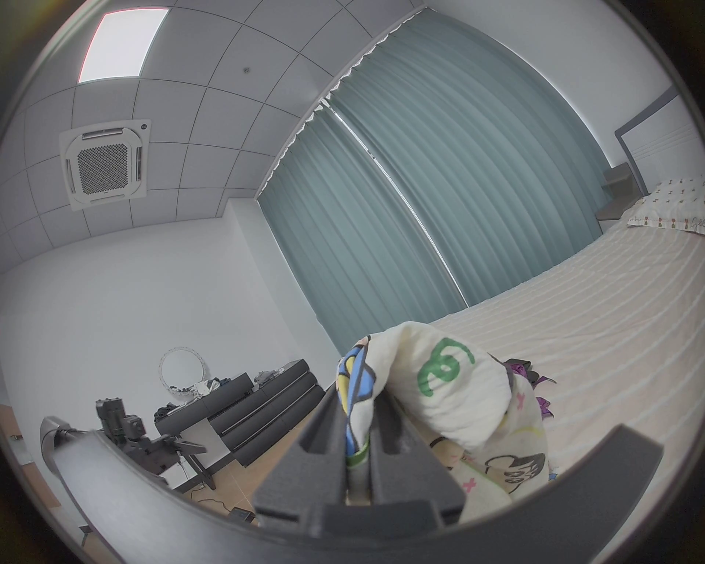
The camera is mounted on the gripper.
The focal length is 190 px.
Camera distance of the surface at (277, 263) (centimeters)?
I'd say 240.1cm.
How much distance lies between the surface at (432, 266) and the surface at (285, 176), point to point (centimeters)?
They're about 207.3cm apart.
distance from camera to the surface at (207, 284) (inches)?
Looks like 78.5in.
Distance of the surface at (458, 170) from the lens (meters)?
Depth: 1.195m.
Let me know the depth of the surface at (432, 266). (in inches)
59.3in or so.
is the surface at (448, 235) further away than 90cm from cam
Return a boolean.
True
